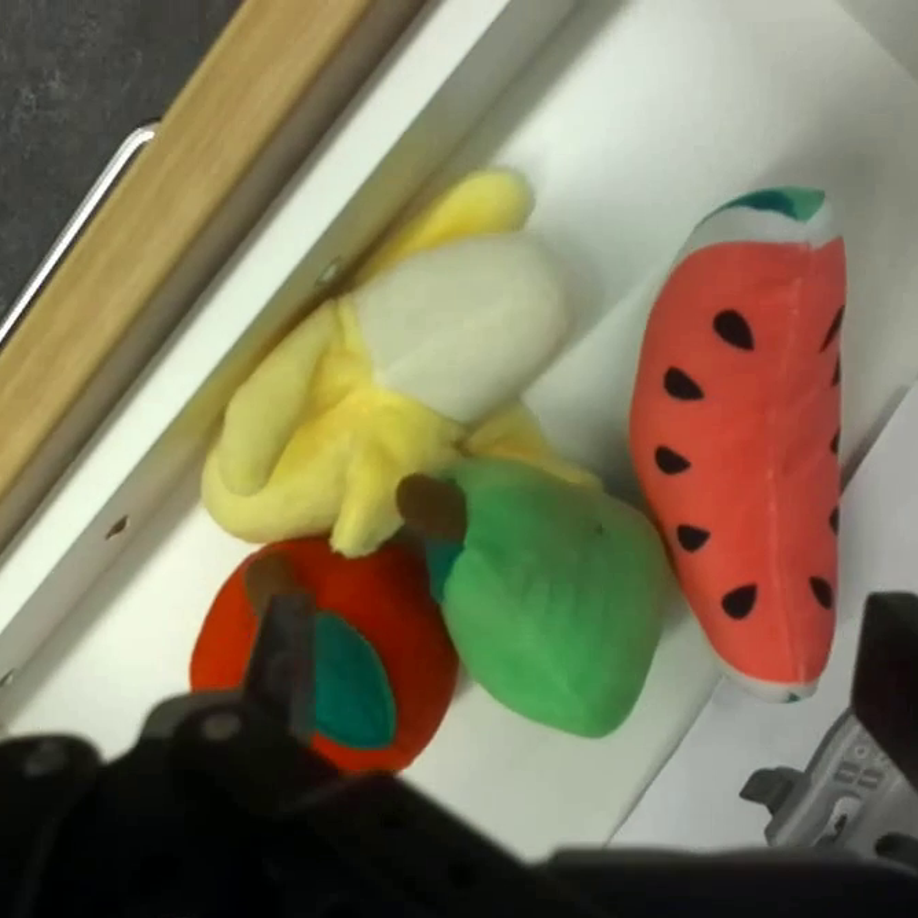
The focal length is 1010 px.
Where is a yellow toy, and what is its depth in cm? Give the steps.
Pixel: (378, 396)
Opposite edges: (223, 425), (568, 317)
Span in the image = √((568 − 223)² + (425 − 317)²) = 362 px
True span ≈ 9.1 cm
Depth = focal length × true span / span in the image = 1010 × 9.1 / 362 = 25.4 cm
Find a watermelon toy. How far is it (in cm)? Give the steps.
Pixel: (740, 355)
Opposite edges: (630, 439), (838, 446)
Span in the image = √((838 − 630)² + (446 − 439)²) = 208 px
True span ≈ 5.2 cm
Depth = focal length × true span / span in the image = 1010 × 5.2 / 208 = 25.2 cm
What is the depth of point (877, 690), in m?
0.15
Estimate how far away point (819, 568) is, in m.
0.27
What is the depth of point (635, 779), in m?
0.34
